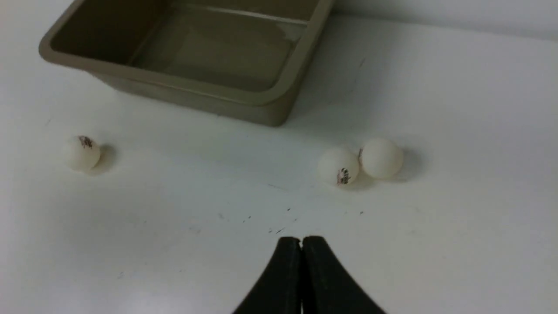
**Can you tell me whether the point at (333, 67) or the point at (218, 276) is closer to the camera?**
The point at (218, 276)

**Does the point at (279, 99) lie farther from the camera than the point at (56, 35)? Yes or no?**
No

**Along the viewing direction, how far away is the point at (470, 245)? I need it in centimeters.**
Around 31.5 cm

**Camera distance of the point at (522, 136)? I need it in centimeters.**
Around 34.3 cm

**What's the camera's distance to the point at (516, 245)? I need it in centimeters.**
Around 30.9 cm

